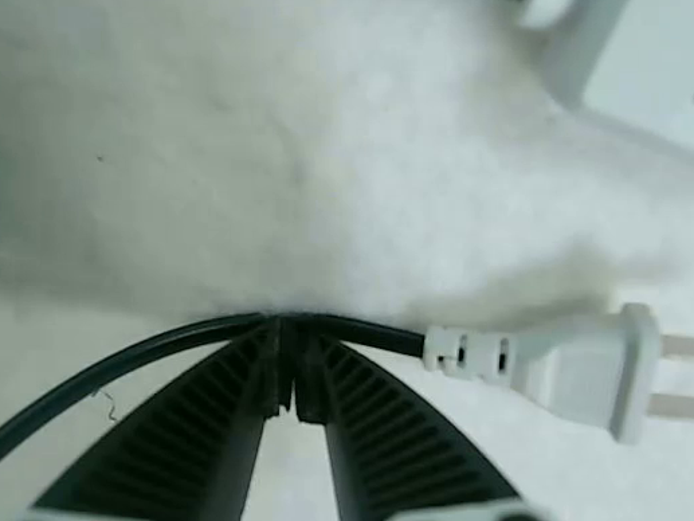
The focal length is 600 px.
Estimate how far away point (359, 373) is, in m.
0.113
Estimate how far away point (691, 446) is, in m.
0.159
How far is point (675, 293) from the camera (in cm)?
14.2
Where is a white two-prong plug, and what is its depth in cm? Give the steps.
Pixel: (581, 365)
Endpoints: (563, 417), (602, 314)
Span in the image = √((602 − 563)² + (417 − 314)²) = 110 px
True span ≈ 2.4 cm
Distance = focal length × true span ÷ span in the image = 600 × 2.4 ÷ 110 = 13.1 cm
